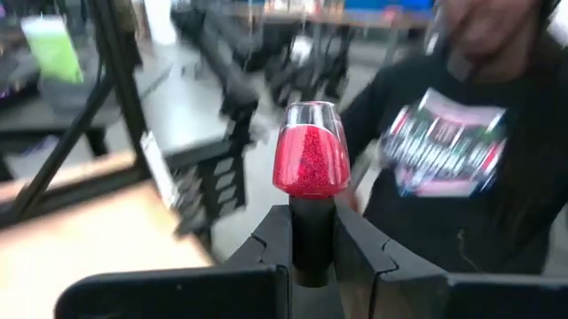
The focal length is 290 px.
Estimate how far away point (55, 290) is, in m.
0.396
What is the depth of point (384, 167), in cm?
64.7
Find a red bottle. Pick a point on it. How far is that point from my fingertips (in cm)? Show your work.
Where the fingertips would meet: pixel (313, 213), depth ≈ 11.0 cm
Red bottle: pixel (312, 172), depth ≈ 8.3 cm
Forward = object depth - fingertip depth = 8.3 - 11.0 = -2.7 cm
Right of the fingertips ≈ -0.2 cm
Down from the fingertips ≈ -1.6 cm
Straight-line distance = √(forward² + right² + down²) = √((-2.7)² + (-0.2)² + (-1.6)²) = 3.1 cm
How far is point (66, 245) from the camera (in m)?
0.468
